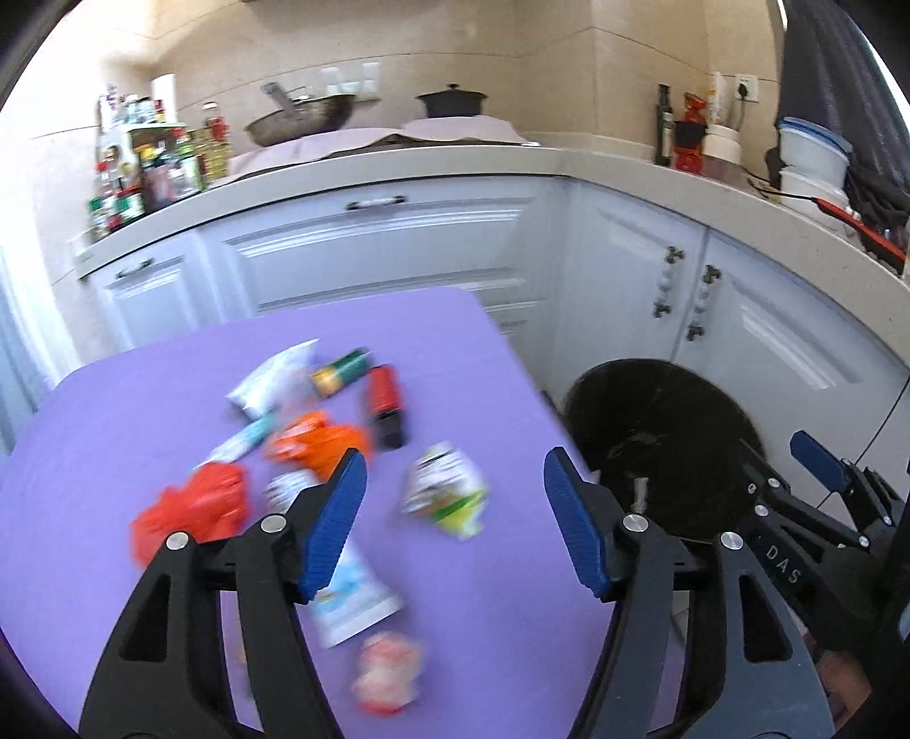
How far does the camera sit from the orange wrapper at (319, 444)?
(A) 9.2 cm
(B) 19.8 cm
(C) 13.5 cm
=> B
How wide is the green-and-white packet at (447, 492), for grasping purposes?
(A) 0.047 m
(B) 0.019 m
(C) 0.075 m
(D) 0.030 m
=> A
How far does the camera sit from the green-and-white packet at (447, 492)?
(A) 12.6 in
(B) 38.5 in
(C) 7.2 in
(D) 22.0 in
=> C
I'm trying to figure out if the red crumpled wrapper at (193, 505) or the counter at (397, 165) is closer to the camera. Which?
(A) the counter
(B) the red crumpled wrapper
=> B
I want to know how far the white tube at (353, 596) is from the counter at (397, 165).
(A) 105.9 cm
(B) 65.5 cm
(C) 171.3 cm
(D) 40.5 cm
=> B
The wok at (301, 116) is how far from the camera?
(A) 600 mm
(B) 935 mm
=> A
